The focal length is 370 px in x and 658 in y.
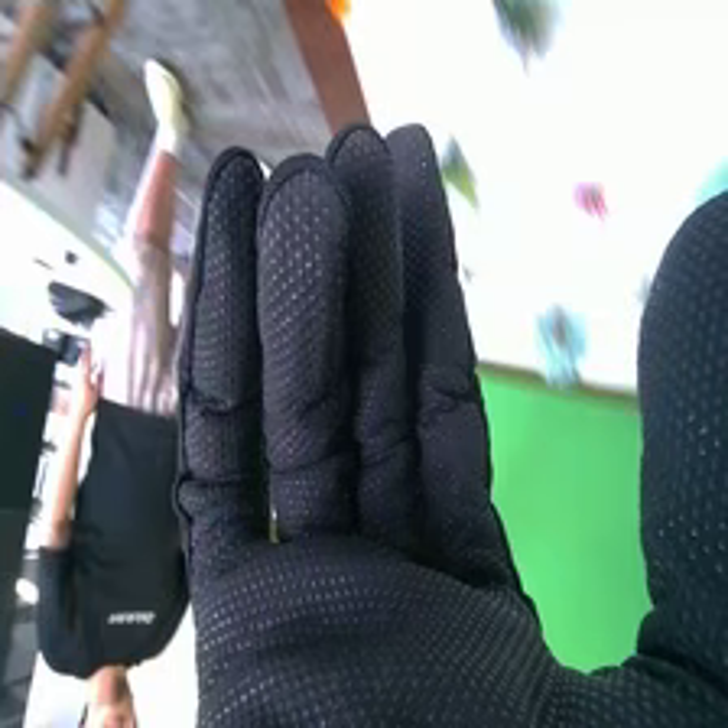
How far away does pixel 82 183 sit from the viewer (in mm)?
1693

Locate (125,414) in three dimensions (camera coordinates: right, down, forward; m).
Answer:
(-0.875, 0.107, 1.316)

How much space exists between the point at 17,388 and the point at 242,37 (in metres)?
0.991

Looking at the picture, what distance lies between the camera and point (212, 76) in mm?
1440

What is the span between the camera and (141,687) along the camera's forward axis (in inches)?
100.84

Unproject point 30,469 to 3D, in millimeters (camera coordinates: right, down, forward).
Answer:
(-493, 89, 533)

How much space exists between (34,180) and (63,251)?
238 mm

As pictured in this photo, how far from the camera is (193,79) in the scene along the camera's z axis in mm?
1481

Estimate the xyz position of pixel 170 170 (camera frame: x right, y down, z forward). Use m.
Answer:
(-0.812, -0.443, 1.504)

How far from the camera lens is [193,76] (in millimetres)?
1472

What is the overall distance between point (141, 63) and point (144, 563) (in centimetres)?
113.2

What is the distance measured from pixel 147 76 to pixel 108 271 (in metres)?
1.201

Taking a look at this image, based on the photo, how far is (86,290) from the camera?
2.160 ft

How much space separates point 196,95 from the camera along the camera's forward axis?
1.537 metres

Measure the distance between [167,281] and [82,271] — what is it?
0.912 m

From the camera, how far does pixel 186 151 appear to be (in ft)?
5.971

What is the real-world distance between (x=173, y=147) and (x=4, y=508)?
1.229 metres

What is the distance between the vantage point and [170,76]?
59.08 inches
